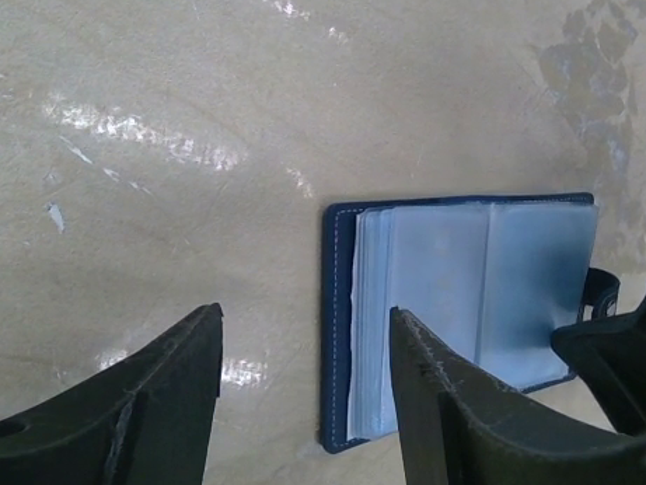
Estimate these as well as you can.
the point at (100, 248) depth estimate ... 17.0 cm.
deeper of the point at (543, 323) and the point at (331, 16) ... The point at (543, 323).
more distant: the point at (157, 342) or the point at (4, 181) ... The point at (4, 181).
